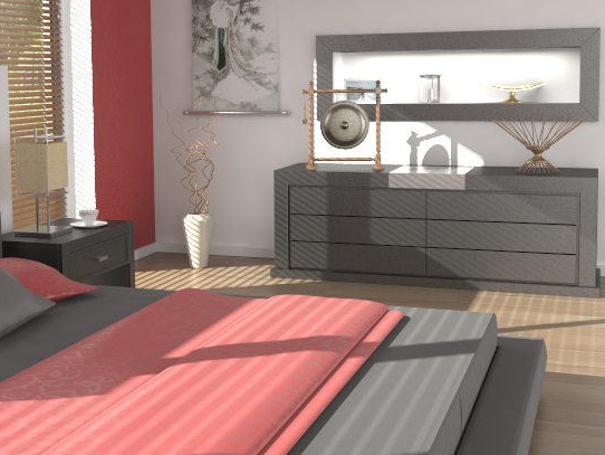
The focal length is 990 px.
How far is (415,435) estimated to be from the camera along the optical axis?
7.68 ft

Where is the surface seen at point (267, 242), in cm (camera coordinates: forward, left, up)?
(621, 22, -9)

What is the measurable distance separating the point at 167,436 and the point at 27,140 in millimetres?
3403

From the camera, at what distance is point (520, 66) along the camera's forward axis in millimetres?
5867

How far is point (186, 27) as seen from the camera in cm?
616

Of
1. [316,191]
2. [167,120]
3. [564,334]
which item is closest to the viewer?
[564,334]

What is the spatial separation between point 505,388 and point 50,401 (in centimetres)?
138

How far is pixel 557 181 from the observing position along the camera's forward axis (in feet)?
16.8

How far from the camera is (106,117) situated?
5710mm

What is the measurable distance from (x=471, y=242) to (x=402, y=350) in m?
2.34

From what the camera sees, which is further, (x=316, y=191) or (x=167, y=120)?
(x=167, y=120)

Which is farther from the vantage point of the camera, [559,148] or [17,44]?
[559,148]

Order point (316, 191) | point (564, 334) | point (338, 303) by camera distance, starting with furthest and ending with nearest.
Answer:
point (316, 191) → point (564, 334) → point (338, 303)

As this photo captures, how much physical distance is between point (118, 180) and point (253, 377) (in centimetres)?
351

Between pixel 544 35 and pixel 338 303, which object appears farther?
pixel 544 35

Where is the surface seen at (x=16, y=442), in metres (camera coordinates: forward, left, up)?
(2.19, 0.64, -0.48)

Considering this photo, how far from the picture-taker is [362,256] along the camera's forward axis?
5.47 m

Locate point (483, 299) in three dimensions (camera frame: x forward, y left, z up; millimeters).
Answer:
(5107, -909, -355)

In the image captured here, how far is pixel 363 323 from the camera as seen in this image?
3.19 meters

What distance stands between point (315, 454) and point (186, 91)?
169 inches

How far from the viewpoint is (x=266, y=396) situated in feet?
8.01

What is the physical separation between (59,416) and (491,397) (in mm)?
1300

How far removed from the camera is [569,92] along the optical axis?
19.1 feet
